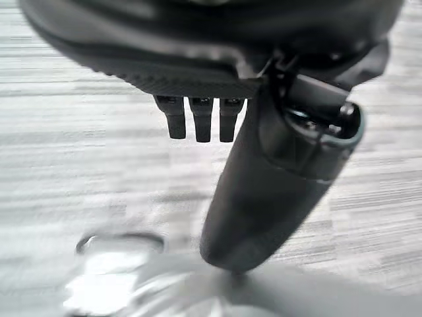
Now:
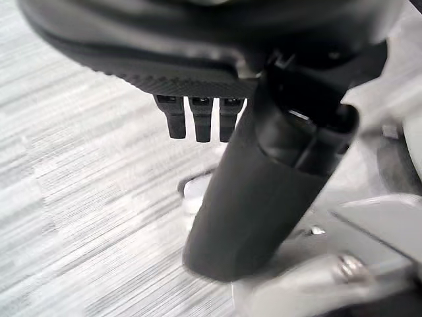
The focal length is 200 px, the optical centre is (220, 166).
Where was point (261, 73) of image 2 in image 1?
on the gripper
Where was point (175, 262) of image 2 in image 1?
hidden
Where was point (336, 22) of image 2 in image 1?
on the gripper
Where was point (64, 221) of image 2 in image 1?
[161, 165]
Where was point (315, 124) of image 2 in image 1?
on the gripper
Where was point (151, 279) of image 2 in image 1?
hidden
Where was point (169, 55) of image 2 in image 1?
on the gripper
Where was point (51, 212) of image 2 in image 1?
[151, 151]
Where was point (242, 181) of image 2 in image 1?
moved
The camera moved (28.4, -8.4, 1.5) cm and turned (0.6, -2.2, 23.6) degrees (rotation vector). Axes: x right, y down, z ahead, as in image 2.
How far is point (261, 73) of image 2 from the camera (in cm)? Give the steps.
Match in image 1: it moves with the camera, so can't triangulate
Estimated depth ≈ 5.6 cm
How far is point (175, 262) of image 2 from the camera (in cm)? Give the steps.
Match in image 1: hidden, so can't triangulate
Estimated depth ≈ 53.1 cm
